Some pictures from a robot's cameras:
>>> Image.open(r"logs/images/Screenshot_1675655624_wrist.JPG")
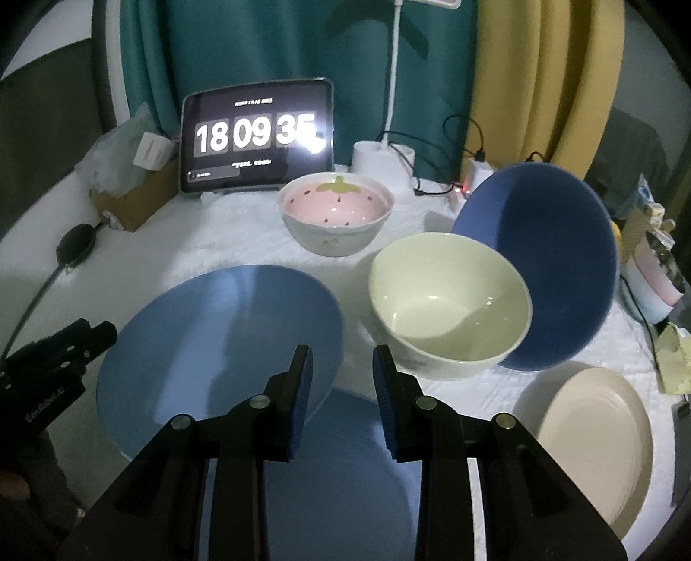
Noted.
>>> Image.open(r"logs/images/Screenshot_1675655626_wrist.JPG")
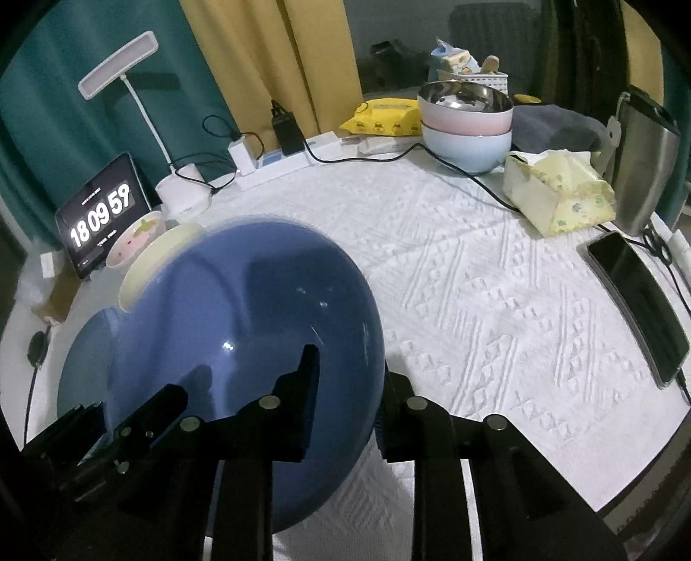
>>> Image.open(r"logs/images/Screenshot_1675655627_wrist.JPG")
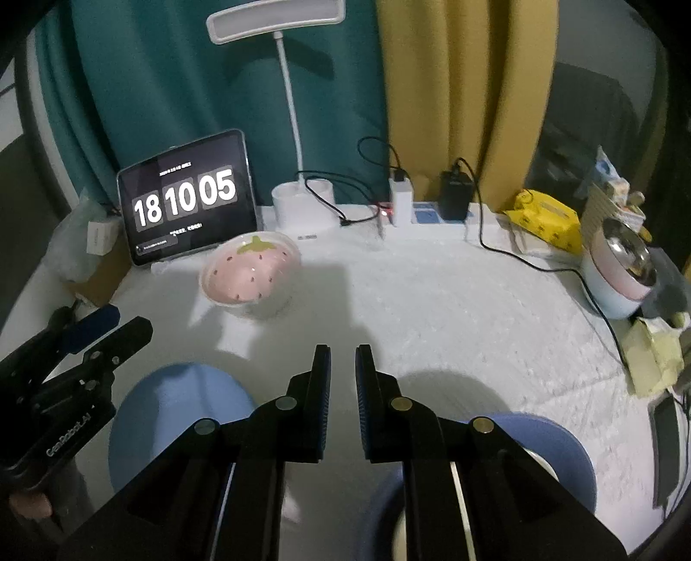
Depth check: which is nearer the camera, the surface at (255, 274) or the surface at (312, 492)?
surface at (312, 492)
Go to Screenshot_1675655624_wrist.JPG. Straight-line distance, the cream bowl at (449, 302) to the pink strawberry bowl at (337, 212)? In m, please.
0.176
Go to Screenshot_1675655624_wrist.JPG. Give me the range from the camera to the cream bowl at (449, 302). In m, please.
0.227
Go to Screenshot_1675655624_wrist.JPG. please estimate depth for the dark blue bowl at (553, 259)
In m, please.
0.182
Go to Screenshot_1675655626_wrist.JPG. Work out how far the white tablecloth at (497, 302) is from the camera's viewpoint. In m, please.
0.181
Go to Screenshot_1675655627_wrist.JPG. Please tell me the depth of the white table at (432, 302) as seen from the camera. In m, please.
0.299
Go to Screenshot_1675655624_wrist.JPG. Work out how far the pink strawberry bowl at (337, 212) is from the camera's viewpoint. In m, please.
0.322
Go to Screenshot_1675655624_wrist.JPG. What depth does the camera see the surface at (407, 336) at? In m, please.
0.213
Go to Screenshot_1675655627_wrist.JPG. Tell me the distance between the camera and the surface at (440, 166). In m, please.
0.347
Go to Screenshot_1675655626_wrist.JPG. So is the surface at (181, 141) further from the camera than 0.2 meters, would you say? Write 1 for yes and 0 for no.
1
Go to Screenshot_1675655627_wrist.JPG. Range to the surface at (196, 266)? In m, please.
0.372
